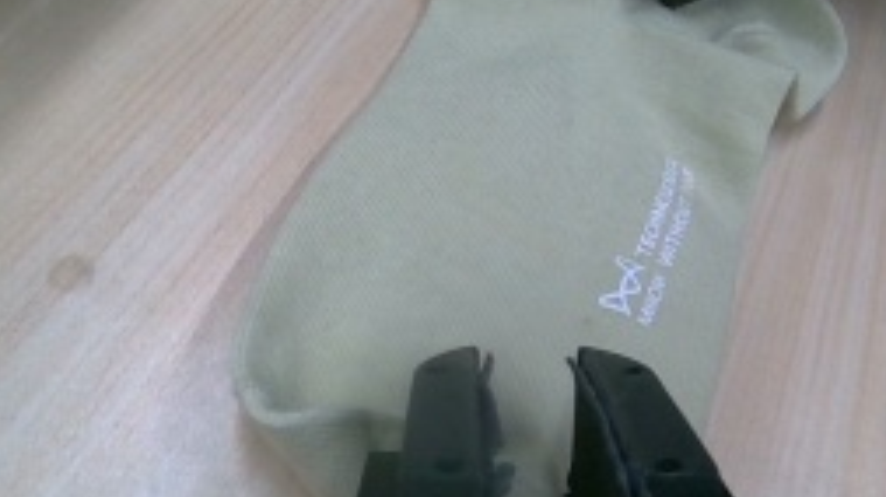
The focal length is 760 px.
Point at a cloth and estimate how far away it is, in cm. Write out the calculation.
Position in the image: (520, 215)
Opposite edges: (344, 133), (728, 328)
Size in the image = sqrt((728 - 344)^2 + (328 - 133)^2) = 431 px
True size: about 7.9 cm
Distance = focal length * true size / size in the image = 760 * 7.9 / 431 = 13.9 cm
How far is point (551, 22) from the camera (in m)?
0.160
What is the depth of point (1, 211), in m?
0.113
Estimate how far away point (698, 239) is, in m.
0.148
